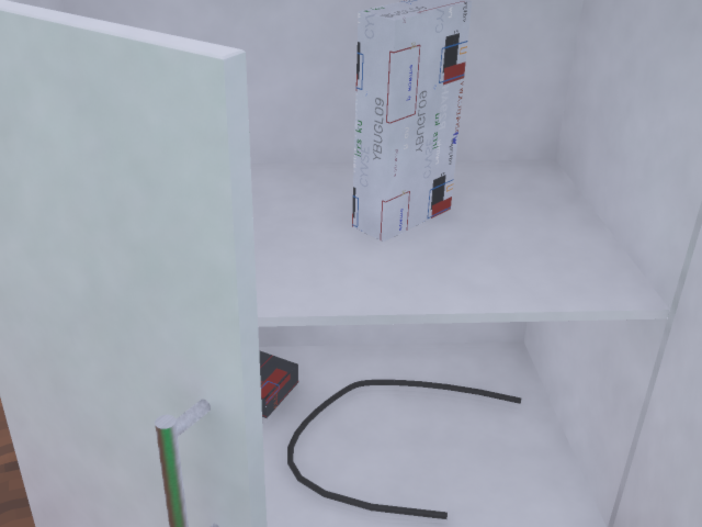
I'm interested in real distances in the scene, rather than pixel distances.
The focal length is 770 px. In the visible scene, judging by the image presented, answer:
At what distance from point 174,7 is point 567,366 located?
54.1 cm

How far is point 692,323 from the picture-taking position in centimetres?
55.8

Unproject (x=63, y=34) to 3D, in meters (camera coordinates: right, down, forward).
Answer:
(-0.137, -0.109, 0.359)

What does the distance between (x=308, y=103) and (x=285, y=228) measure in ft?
0.541

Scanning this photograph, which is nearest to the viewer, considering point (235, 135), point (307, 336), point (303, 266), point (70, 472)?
point (235, 135)

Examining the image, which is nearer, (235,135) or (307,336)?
(235,135)

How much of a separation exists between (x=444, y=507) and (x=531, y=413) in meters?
0.176

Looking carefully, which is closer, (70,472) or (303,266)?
(70,472)

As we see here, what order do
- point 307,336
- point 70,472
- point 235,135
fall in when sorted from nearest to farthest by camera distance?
point 235,135 → point 70,472 → point 307,336

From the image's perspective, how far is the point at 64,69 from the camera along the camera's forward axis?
37.0cm

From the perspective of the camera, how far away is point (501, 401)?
34.59 inches

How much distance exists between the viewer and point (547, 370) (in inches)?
34.96

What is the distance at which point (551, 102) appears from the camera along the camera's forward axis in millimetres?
816

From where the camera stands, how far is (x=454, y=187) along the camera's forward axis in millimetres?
785

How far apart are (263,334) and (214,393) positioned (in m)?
0.528

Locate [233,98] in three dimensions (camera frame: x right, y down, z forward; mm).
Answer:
(-50, -70, 322)

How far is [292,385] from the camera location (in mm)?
879

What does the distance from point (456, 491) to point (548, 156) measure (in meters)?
0.367

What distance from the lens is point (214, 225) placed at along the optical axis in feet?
1.170

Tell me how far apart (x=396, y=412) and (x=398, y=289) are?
0.279 metres

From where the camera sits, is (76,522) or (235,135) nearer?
(235,135)

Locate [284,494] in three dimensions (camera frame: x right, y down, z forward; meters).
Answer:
(-0.065, 0.225, 0.749)

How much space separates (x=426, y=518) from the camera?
0.731 meters
